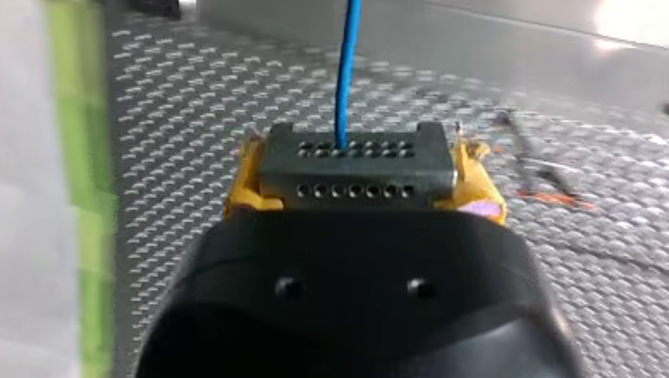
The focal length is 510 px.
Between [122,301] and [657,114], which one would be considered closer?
[657,114]

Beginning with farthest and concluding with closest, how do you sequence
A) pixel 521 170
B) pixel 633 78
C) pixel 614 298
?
pixel 614 298 → pixel 521 170 → pixel 633 78

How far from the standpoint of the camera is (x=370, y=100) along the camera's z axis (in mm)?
462

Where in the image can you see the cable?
(346, 66)

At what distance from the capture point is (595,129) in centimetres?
44.4

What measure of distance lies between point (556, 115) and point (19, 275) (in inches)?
24.30

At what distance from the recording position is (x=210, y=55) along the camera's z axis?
1.527ft

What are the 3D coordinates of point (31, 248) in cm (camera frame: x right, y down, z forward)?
(-34.9, 6.9, 59.9)

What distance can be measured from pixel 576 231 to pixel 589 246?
0.021 m

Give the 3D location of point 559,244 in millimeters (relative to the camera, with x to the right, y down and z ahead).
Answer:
(217, 54, 494)

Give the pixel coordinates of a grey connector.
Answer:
(360, 152)

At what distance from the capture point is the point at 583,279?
50.5cm

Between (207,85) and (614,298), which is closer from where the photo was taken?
(207,85)

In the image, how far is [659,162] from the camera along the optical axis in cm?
44.8

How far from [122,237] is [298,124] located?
0.801 feet

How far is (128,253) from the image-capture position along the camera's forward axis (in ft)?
1.891

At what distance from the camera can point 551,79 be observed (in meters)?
0.432

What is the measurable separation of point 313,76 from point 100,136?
22.7 cm

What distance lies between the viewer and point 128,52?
475mm
